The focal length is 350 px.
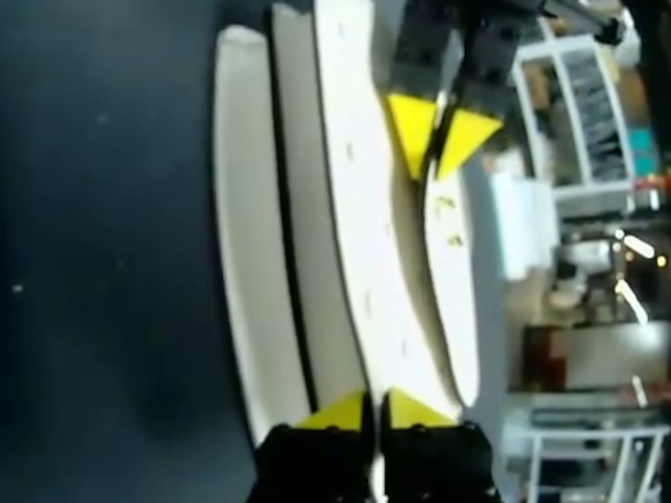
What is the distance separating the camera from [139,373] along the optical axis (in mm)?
94

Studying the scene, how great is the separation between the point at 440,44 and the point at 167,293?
14.0 cm

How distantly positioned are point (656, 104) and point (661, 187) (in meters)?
1.939

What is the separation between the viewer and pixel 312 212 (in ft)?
0.421

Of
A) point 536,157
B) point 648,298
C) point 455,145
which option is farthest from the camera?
point 648,298

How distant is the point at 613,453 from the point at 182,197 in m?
3.805

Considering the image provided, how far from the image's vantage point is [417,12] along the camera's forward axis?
118mm

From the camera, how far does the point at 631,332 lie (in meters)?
3.053

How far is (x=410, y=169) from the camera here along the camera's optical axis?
15.5cm

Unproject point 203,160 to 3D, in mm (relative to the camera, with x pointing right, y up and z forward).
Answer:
(-49, 33, 122)

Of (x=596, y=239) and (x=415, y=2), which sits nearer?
(x=415, y=2)

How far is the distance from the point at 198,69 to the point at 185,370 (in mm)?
112

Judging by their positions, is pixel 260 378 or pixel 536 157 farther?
pixel 536 157

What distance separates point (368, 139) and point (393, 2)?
264mm

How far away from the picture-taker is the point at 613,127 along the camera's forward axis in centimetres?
187.4

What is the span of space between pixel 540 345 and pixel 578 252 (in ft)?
4.204

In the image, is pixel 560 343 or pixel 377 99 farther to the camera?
pixel 560 343

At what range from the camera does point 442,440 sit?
0.074 meters

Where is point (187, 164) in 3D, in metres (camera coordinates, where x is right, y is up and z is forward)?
(-0.053, 0.031, 0.116)

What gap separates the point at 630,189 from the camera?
6.027 feet

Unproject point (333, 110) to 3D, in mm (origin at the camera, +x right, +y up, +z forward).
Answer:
(-1, 42, 101)

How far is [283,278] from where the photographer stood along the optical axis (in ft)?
0.474

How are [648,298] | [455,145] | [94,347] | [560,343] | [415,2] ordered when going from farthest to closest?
1. [560,343]
2. [648,298]
3. [455,145]
4. [415,2]
5. [94,347]
